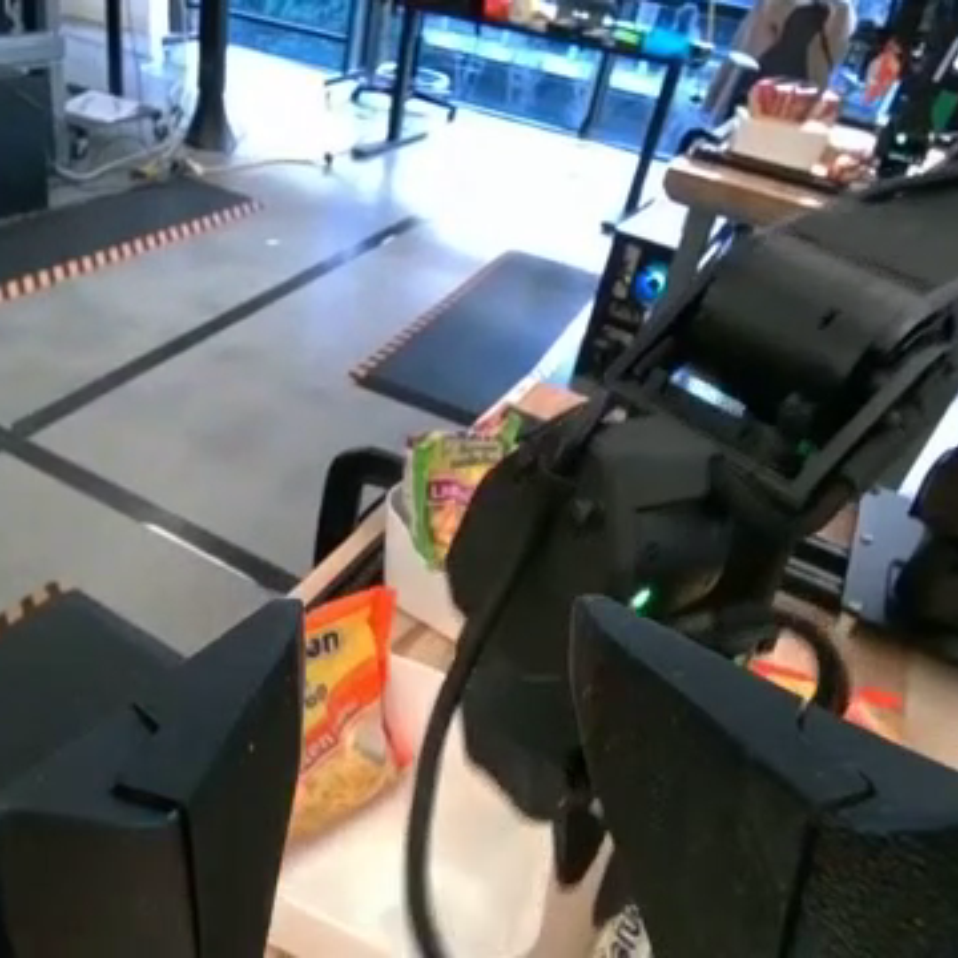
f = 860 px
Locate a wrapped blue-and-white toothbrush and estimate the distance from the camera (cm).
No wrapped blue-and-white toothbrush in view, so I can't say.
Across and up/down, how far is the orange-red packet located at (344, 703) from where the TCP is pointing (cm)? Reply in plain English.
Go 2 centimeters to the left and 20 centimeters down.
